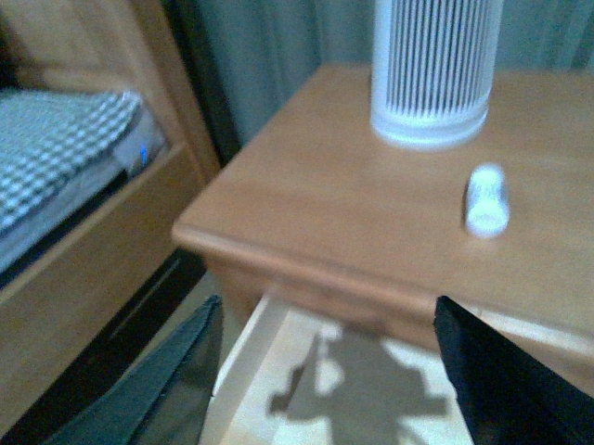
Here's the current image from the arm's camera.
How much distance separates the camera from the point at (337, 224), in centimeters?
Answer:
33.1 cm
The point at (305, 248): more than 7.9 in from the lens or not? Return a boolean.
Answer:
true
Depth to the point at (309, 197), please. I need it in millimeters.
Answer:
365 mm
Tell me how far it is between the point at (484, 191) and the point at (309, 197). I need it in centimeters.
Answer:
15.5 cm
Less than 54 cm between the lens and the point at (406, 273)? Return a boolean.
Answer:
true
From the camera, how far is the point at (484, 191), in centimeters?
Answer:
29.8 cm
